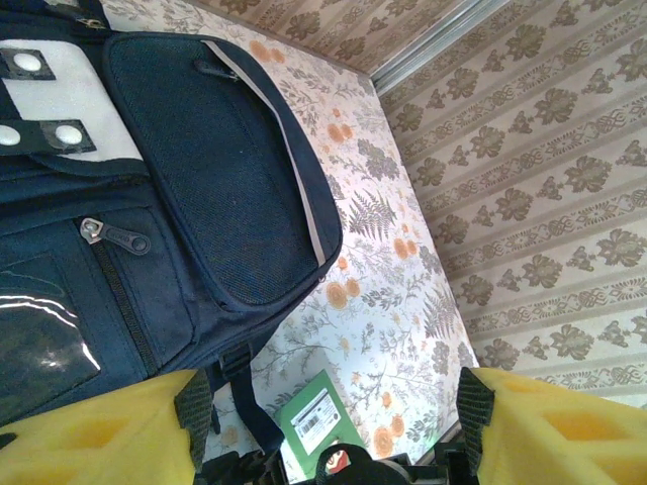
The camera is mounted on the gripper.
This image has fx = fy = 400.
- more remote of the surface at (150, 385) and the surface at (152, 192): The surface at (152, 192).
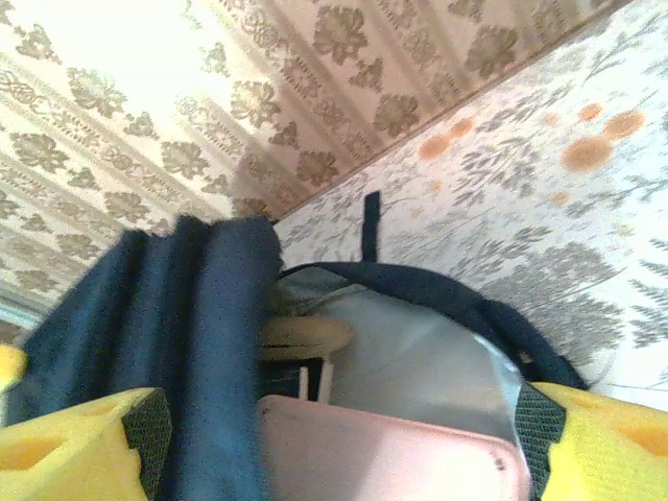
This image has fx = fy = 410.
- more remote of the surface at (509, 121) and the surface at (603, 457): The surface at (509, 121).
